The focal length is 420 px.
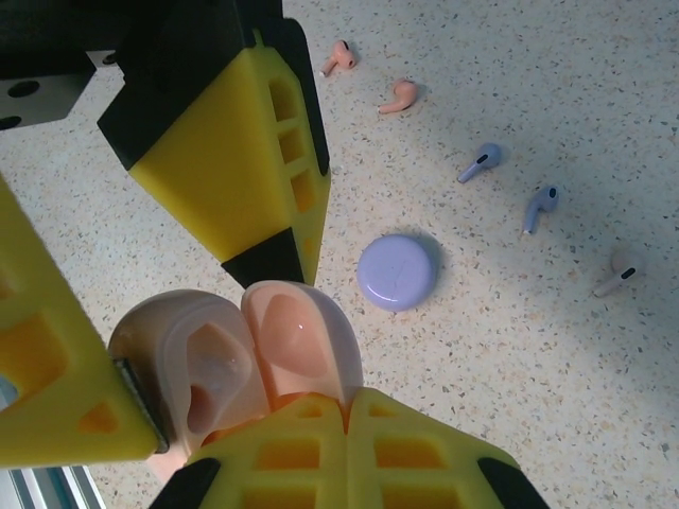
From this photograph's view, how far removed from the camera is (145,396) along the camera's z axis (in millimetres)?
72

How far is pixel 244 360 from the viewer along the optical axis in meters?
0.083

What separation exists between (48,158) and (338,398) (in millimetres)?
456

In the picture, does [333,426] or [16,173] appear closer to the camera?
[333,426]

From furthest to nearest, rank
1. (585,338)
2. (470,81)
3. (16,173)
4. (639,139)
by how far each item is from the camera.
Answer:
(16,173) > (470,81) > (639,139) > (585,338)

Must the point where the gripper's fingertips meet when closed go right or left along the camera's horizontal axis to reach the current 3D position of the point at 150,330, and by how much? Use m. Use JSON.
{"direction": "left", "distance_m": 0.036}

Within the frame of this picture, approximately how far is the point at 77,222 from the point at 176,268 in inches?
4.91

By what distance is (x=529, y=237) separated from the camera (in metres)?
0.257

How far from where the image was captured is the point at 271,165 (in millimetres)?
97

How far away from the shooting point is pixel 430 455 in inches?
2.78

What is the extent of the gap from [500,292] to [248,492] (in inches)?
8.83

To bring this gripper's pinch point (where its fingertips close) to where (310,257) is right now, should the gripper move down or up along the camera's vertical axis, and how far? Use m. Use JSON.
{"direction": "up", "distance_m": 0.035}

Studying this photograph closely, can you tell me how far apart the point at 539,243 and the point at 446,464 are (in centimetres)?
22.2

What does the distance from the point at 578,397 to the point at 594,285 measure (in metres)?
0.064

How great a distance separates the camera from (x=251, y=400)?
0.275 feet

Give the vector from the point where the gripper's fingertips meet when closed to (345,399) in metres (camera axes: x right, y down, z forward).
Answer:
(-0.001, -0.006, -0.010)

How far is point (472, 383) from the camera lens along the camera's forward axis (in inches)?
9.56

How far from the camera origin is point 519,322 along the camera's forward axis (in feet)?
0.804

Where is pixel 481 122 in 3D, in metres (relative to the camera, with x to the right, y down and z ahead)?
(0.098, -0.095, 0.288)

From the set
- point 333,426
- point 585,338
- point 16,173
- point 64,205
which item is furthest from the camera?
point 16,173

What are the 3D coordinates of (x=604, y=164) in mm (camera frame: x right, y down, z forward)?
(164, -59, 256)

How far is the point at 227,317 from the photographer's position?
0.263 ft

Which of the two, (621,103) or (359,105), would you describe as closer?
(621,103)

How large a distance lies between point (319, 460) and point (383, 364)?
0.203 meters

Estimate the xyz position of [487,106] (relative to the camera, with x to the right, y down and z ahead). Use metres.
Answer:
(0.103, -0.107, 0.290)

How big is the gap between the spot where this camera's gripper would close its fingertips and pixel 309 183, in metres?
0.058

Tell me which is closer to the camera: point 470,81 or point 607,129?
point 607,129
